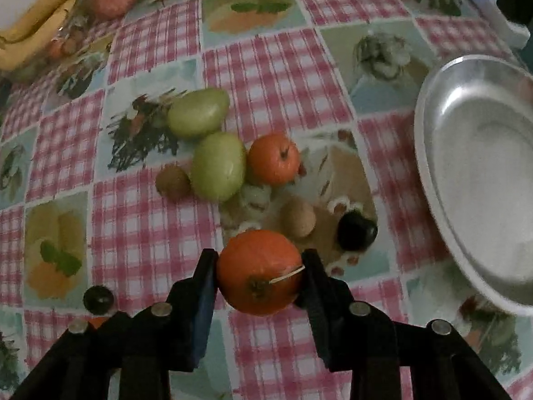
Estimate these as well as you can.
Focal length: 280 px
[request] If the dark plum were turned to face the orange persimmon-like fruit at pixel <259, 272>, would it be facing to the left or right in the photo?
[reply] left
[request] Which side of the dark plum would you tap to send it away from the middle of the picture, left or right?
[reply] left
[request] Would the orange persimmon-like fruit at pixel <259, 272> lead if the orange persimmon-like fruit at pixel <259, 272> and the kiwi got reeled in toward the camera together?
[reply] yes
